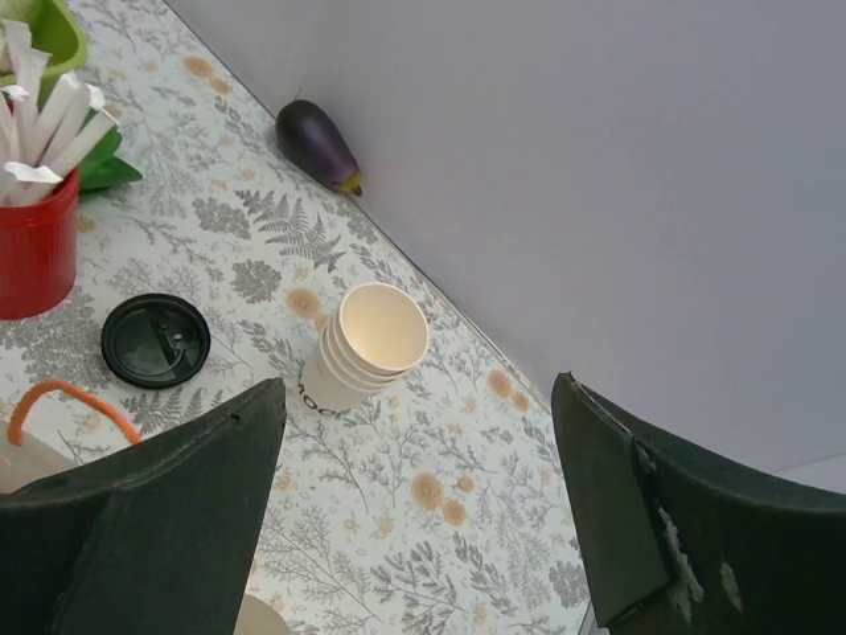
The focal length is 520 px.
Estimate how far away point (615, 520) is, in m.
0.101
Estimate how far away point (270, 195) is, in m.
0.677
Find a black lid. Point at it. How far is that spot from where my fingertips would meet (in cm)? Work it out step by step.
Where the fingertips would meet: at (418, 390), depth ~ 14.9 cm
Black lid: at (156, 338), depth ~ 49.3 cm
Forward = object depth - fingertip depth = 49.3 - 14.9 = 34.4 cm
Right of the fingertips ~ -25.3 cm
Down from the fingertips ~ -0.5 cm
Total distance = sqrt(forward**2 + right**2 + down**2) = sqrt(34.4**2 + (-25.3)**2 + (-0.5)**2) = 42.7 cm
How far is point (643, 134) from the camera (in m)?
0.534
